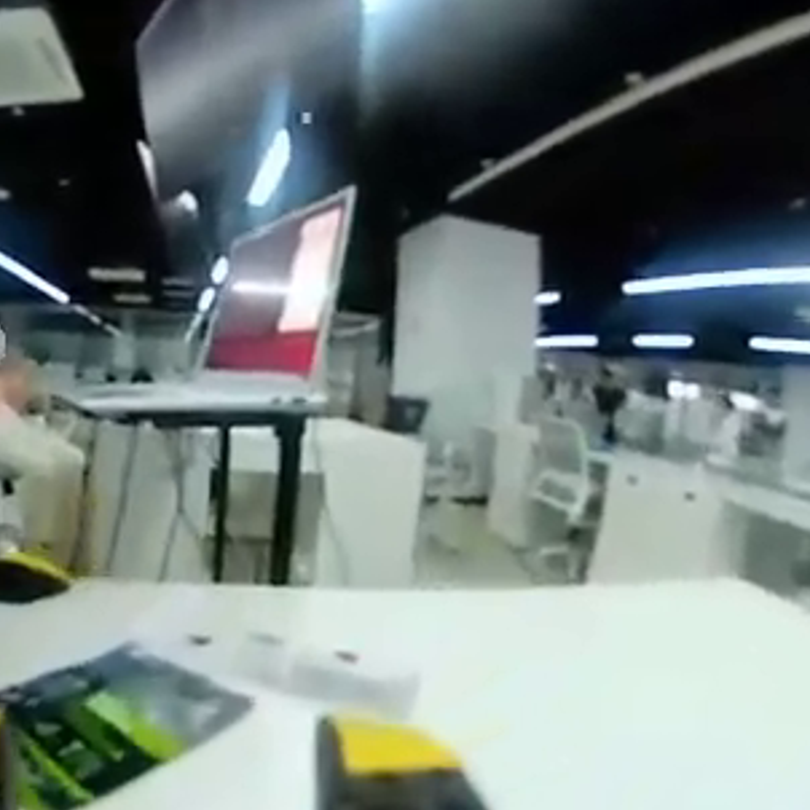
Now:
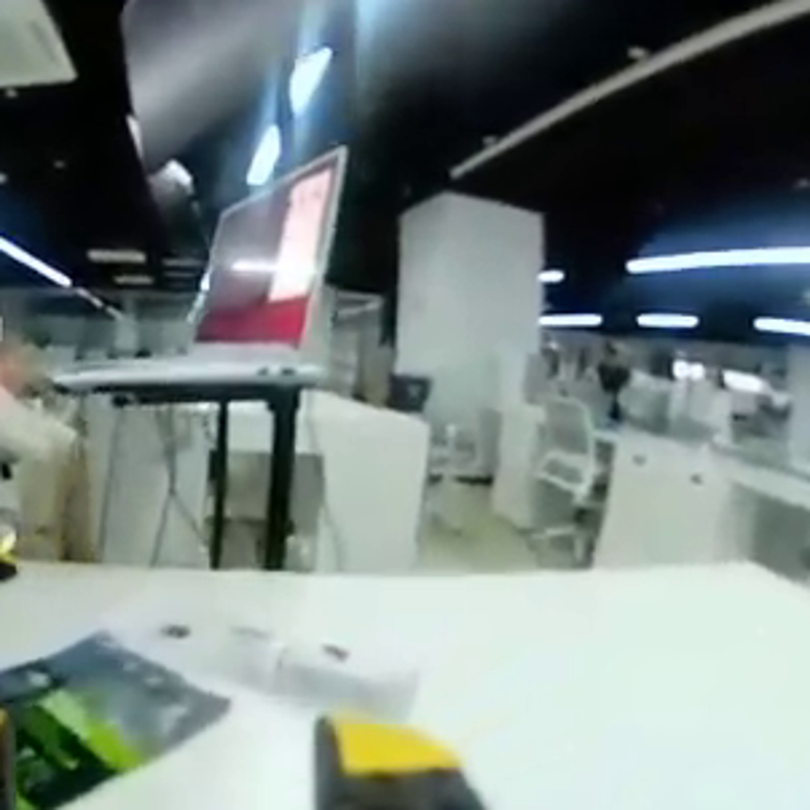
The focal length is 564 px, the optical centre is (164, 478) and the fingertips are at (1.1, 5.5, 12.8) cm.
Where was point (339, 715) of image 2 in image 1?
[344, 716]
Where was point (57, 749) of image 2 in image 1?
[103, 742]
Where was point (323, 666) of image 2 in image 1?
[336, 669]
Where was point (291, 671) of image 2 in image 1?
[307, 674]
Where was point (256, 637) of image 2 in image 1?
[272, 643]
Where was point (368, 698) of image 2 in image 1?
[375, 698]
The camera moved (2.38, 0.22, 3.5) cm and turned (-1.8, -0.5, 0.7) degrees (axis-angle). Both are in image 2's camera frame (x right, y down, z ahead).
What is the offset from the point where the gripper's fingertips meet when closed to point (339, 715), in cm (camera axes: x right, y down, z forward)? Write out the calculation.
Match in image 1: (344, 716)
Lens distortion: too large to triangulate
Depth by eye ≈ 29.6 cm
Right of the camera ≈ 10.2 cm
Down from the camera ≈ 13.8 cm
From the fingertips = (right, down, depth) - fingertips = (10.2, 13.8, 29.6) - (1.1, 5.5, 12.8) = (9.1, 8.3, 16.8) cm
Would closing now pinch that exact spot? no
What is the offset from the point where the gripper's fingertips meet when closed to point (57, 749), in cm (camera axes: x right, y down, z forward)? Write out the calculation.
Match in image 1: (103, 742)
Lens distortion: too large to triangulate
Depth by eye ≈ 25.1 cm
Right of the camera ≈ -5.2 cm
Down from the camera ≈ 13.4 cm
From the fingertips = (right, down, depth) - fingertips = (-5.2, 13.4, 25.1) - (1.1, 5.5, 12.8) = (-6.3, 7.9, 12.3) cm
Would closing now pinch that exact spot? no
